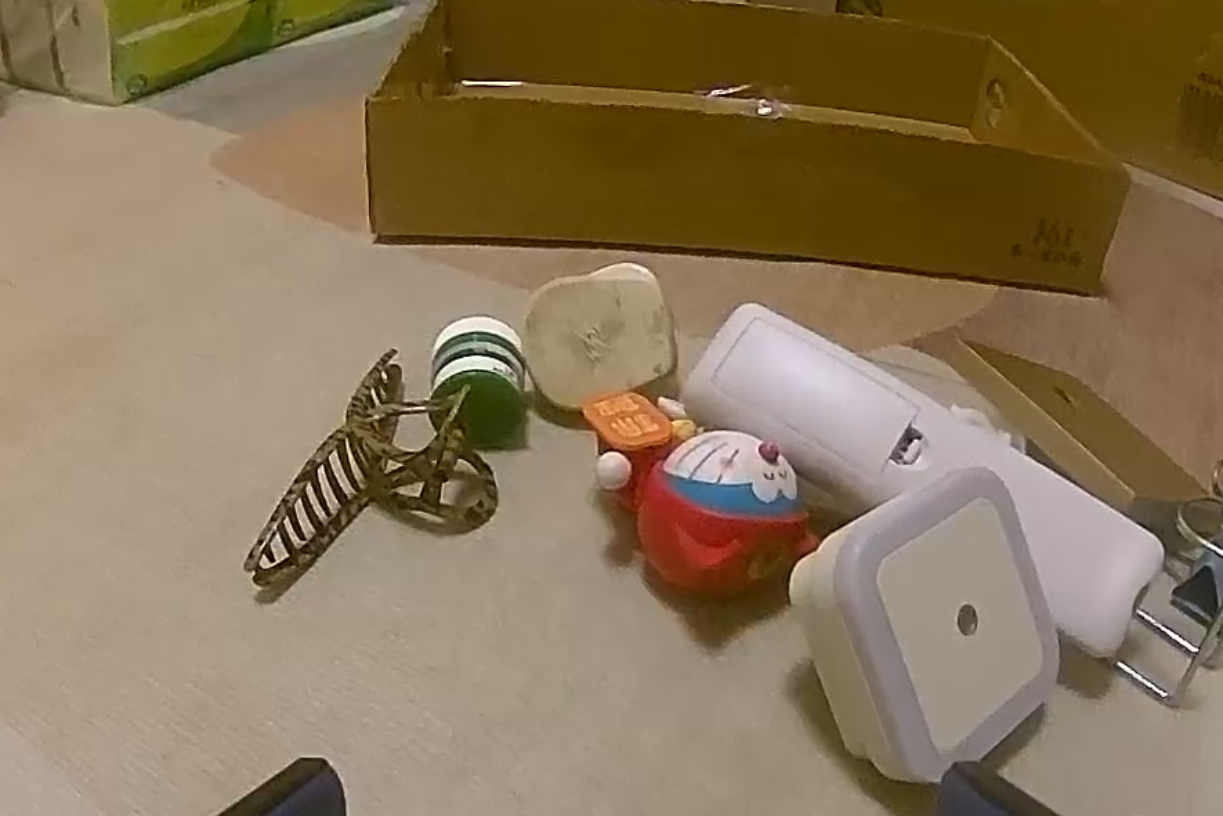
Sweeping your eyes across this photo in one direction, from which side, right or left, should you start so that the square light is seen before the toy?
Right.
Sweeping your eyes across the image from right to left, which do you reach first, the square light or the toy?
The square light.
